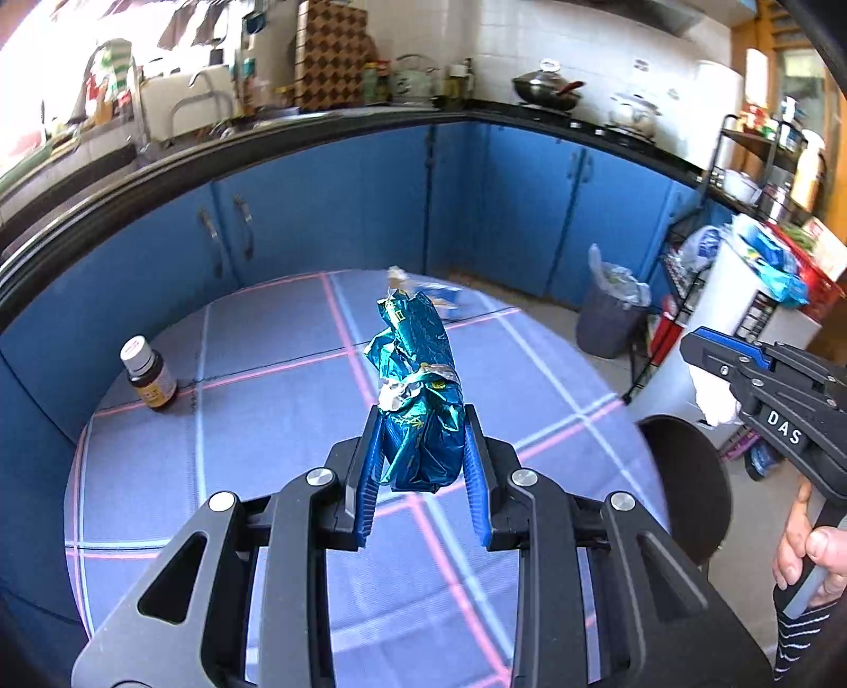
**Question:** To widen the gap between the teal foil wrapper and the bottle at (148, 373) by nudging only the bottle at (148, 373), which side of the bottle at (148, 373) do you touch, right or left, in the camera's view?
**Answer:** right

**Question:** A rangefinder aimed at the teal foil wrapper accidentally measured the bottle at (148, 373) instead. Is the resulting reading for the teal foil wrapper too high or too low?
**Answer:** too high

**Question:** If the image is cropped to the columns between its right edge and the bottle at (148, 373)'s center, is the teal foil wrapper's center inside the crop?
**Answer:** yes

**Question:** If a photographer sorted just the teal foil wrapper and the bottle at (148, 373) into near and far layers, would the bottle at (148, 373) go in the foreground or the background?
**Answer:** the background

